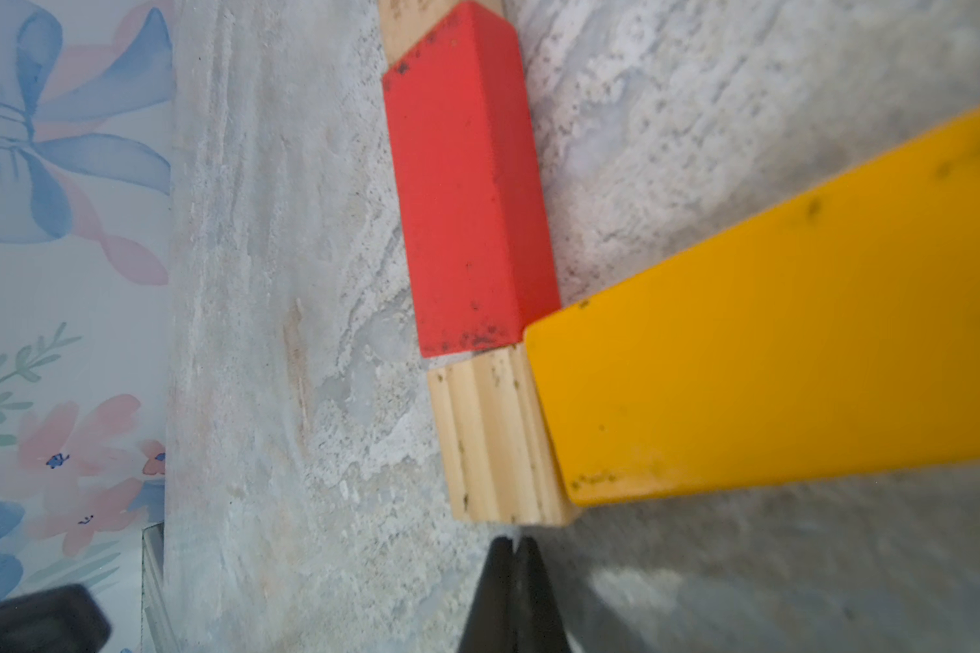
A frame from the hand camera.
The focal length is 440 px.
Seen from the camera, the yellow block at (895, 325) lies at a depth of 0.04 m.
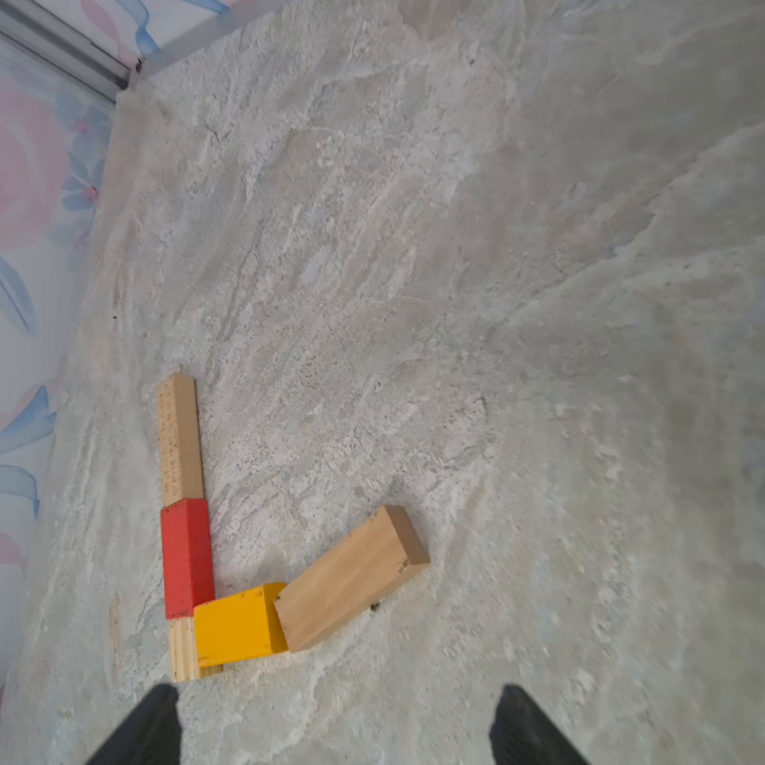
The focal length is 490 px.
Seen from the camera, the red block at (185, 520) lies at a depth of 0.28 m.
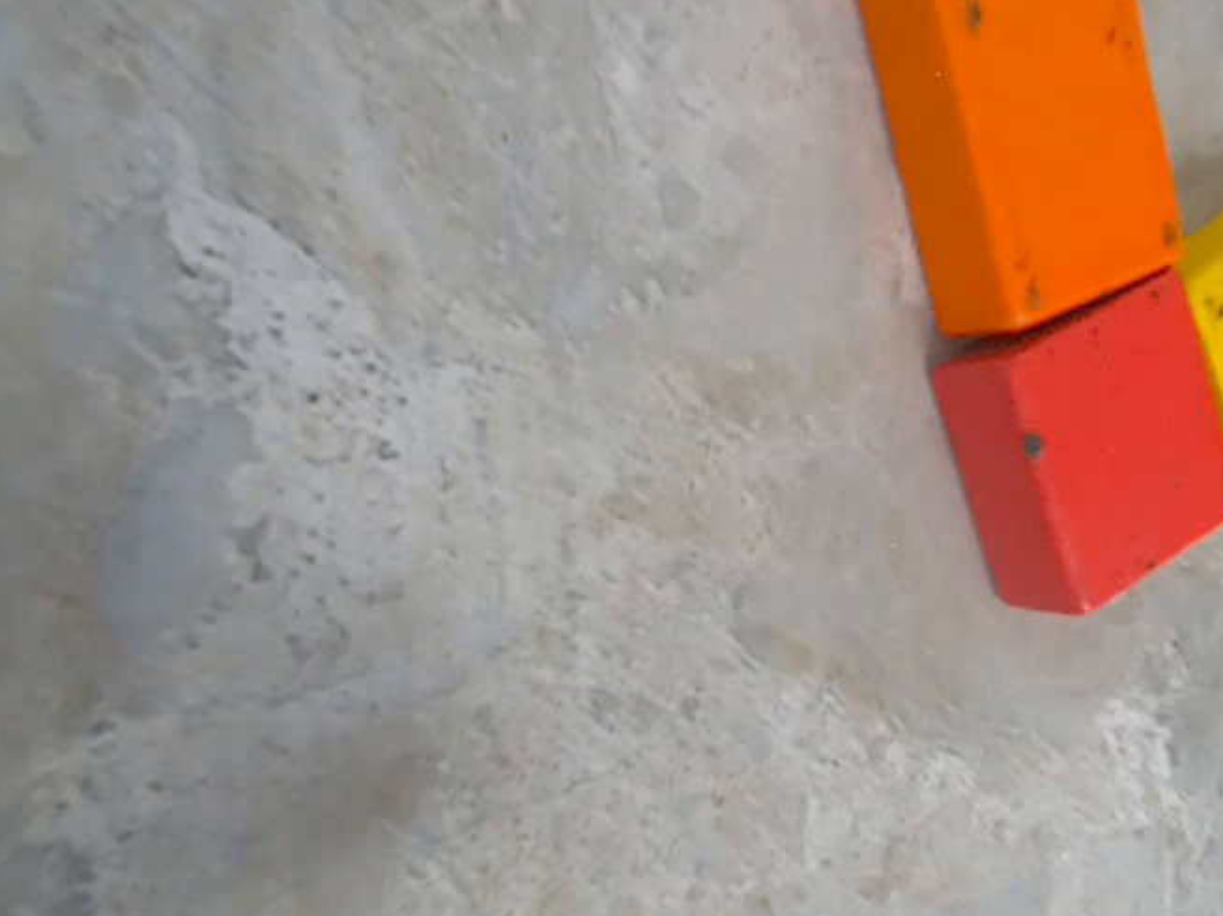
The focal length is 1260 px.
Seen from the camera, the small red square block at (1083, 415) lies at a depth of 0.14 m.
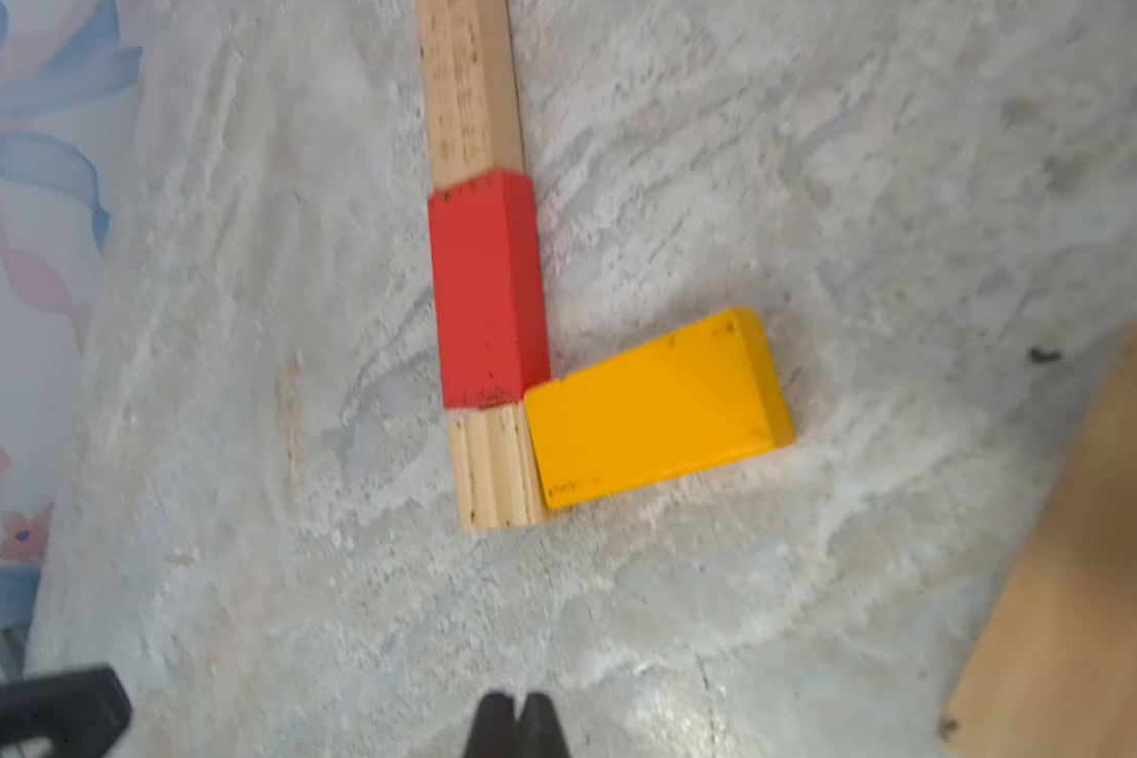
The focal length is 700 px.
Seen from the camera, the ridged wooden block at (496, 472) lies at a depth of 0.19 m.
